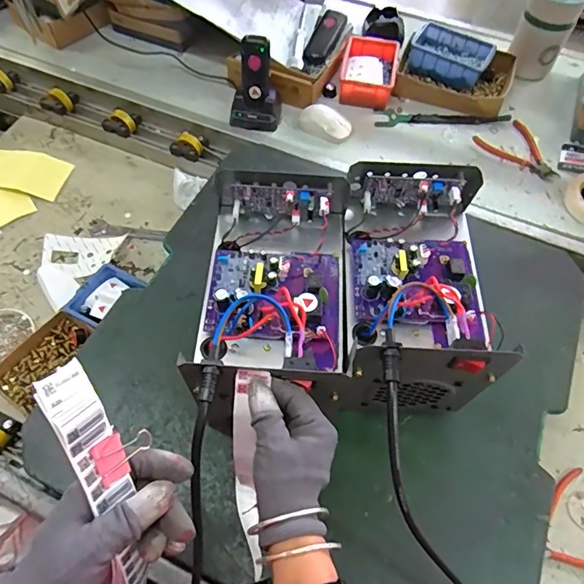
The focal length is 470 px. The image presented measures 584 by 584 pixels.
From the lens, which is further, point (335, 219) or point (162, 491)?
point (335, 219)

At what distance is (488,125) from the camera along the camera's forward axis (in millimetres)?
855

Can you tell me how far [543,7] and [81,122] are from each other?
88.3 cm

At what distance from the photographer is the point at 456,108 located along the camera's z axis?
2.870 feet

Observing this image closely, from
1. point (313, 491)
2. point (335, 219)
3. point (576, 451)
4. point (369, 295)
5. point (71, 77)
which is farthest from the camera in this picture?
point (71, 77)

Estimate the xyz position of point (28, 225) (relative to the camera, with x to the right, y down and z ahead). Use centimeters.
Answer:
(-46.5, -11.7, 82.4)

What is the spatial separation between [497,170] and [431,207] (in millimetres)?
321

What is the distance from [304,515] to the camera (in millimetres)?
345

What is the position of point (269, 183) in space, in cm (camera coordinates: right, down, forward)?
(-2.5, -12.1, 51.9)

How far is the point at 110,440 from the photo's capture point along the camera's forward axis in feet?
1.029

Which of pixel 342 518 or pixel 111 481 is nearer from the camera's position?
pixel 111 481

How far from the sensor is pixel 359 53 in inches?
35.90

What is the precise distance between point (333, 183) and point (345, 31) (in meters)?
0.547

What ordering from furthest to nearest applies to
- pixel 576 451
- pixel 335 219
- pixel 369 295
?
pixel 576 451
pixel 335 219
pixel 369 295

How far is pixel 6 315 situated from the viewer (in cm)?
72.1

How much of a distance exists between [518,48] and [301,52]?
1.384 feet

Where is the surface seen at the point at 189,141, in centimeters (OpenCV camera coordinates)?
(-18.5, -27.1, 84.3)

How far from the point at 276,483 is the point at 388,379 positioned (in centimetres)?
12.5

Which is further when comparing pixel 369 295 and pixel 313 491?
pixel 369 295

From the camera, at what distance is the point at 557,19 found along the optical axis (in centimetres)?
84.6

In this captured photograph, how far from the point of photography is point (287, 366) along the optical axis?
408 millimetres

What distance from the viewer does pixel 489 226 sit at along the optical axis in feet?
2.416

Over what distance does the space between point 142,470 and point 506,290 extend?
21.36 inches
